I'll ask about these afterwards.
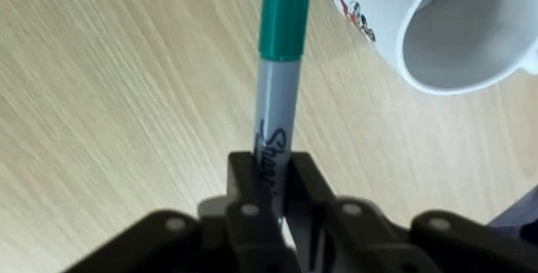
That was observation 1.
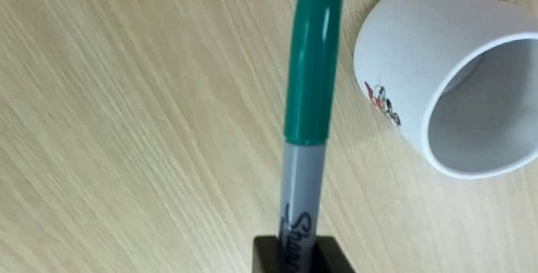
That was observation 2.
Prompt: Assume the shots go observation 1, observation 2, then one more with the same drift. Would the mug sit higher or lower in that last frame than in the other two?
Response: Lower

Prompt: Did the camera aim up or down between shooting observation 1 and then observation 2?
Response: Up

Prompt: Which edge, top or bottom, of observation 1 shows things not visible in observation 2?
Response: Bottom

